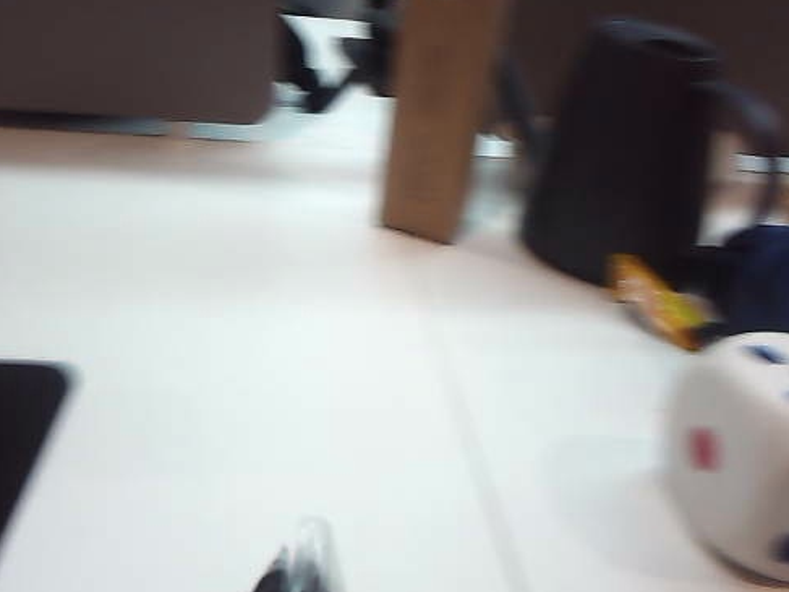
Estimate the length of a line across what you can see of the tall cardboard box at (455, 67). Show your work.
Real size ≈ 7.0 cm
Edges: (397, 59), (493, 73)
Apparent size = √((493 - 397)² + (73 - 59)²) = 97 px
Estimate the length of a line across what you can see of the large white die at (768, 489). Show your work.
Real size ≈ 10.8 cm
Edges: (768, 333), (768, 576)
Apparent size = 576 - 333 = 243 px
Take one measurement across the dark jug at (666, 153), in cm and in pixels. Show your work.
Real size ≈ 16.2 cm
Edges: (632, 253), (706, 42)
Apparent size = √((706 - 632)² + (253 - 42)²) = 224 px
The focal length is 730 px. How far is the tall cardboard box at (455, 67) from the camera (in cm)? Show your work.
Depth = focal length · real size / apparent size = 730 · 7.0 / 97 = 52.7 cm
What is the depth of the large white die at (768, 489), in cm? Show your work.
Depth = focal length · real size / apparent size = 730 · 10.8 / 243 = 32.4 cm
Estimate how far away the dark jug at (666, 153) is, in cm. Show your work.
Depth = focal length · real size / apparent size = 730 · 16.2 / 224 = 52.8 cm
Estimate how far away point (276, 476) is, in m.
0.345
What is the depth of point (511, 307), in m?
0.515
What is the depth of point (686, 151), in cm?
51.4
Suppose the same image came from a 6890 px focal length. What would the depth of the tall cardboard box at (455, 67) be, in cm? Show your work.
Depth = focal length · real size / apparent size = 6890 · 7.0 / 97 = 497.2 cm
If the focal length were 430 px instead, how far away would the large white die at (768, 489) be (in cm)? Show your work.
Depth = focal length · real size / apparent size = 430 · 10.8 / 243 = 19.1 cm
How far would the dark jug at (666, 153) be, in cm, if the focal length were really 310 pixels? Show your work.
Depth = focal length · real size / apparent size = 310 · 16.2 / 224 = 22.4 cm
